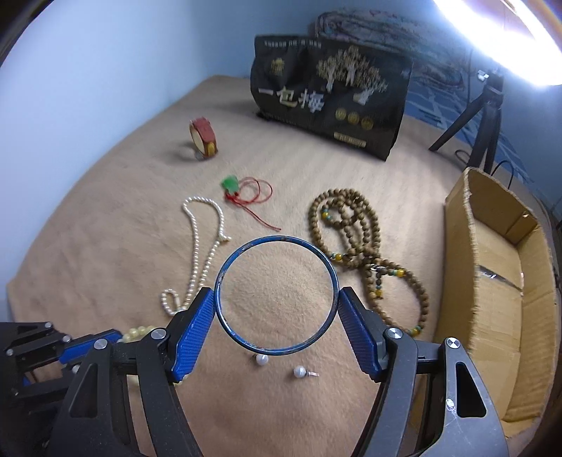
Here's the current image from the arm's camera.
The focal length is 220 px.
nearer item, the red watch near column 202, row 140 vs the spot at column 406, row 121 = red watch near column 202, row 140
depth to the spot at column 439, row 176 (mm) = 243
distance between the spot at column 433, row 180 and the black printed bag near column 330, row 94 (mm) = 186
